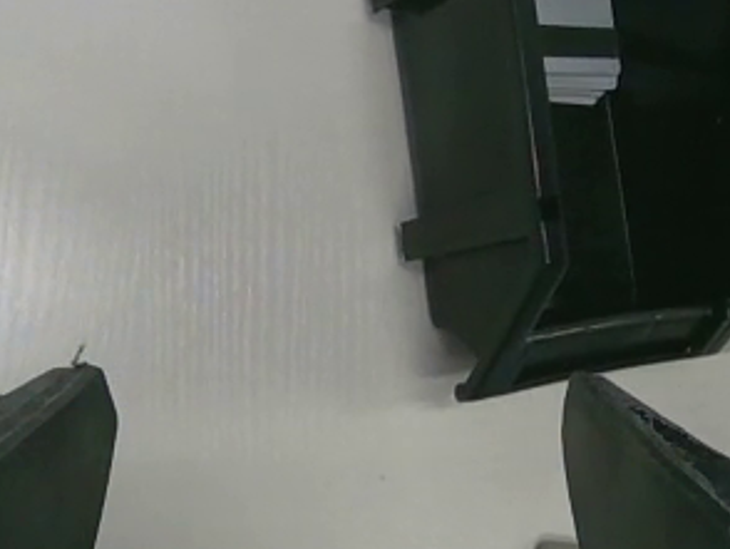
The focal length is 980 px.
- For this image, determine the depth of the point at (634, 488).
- 10.6 centimetres.
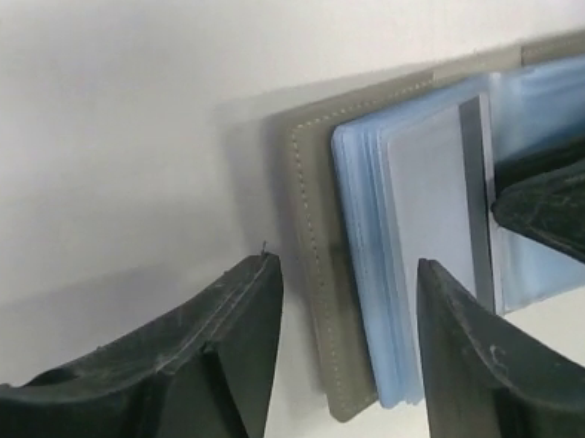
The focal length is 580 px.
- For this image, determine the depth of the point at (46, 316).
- 15.7 centimetres.
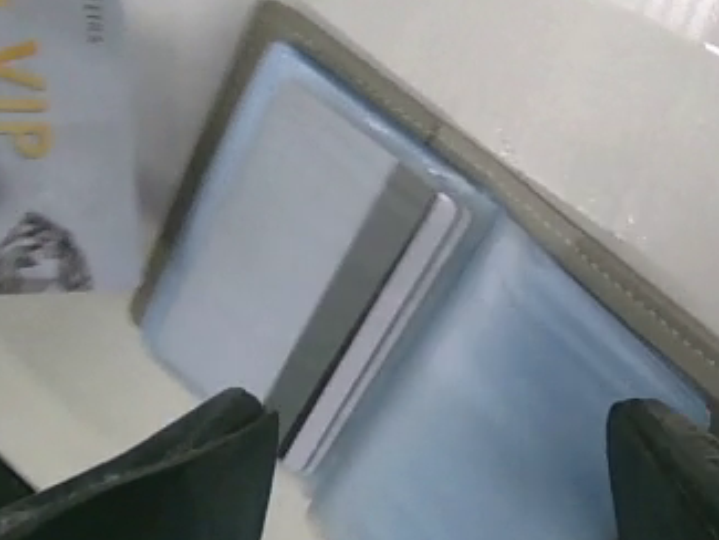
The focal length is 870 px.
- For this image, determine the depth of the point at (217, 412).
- 12.7 centimetres.
